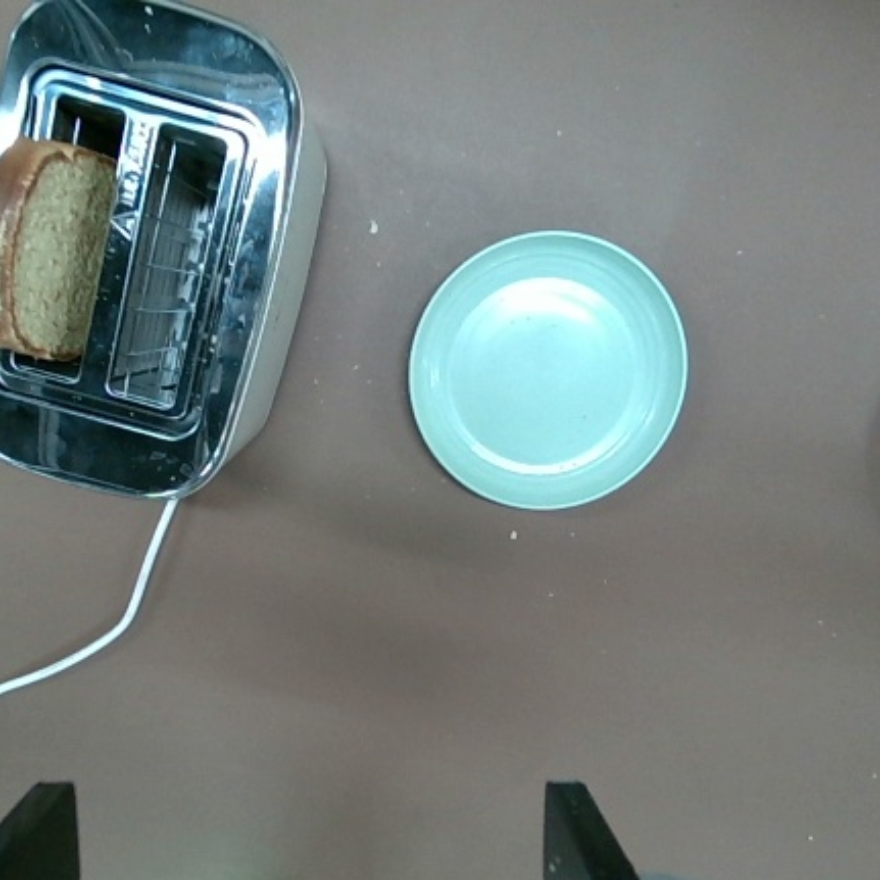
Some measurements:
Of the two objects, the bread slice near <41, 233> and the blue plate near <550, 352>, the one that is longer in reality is the blue plate.
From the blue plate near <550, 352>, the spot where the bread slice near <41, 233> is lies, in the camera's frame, 28.9 cm left, 1.8 cm up and 20.6 cm back.
